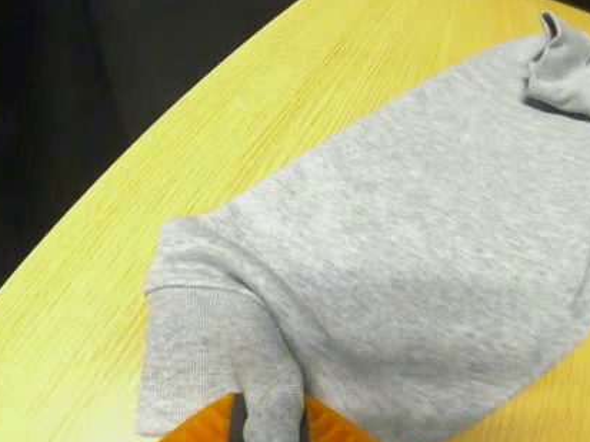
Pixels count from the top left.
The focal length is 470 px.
Prompt: Depth estimate for the grey garment at pixel x=463, y=228, please. Reply in plain English.
Response: Approximately 19.4 centimetres.

Prompt: How far off is the yellow wooden table at pixel x=49, y=371 from pixel x=522, y=312? Reply in plain English.
Response: Roughly 18.5 centimetres.

Prompt: Camera-wise, pixel x=522, y=312 or pixel x=439, y=114, which is closer? Reply in plain English.
Response: Pixel x=522, y=312 is in front.

Prompt: The yellow wooden table at pixel x=49, y=371 is how far from the camera? Reply in plain English.
Response: Estimated at 14.4 centimetres.

Prompt: Less than 90 centimetres from the camera: is that where pixel x=57, y=180 is?
Response: Yes

Prompt: Check whether the distance from the camera to pixel x=207, y=69 exceeds 30 centimetres.
Response: Yes

Prompt: At what distance from the camera does pixel x=523, y=288 appear? Reply in plain English.
Response: About 17.1 centimetres.

Prompt: How much distance separates the camera from pixel x=75, y=288? Reply in plain English.
Response: Maybe 17.0 centimetres.

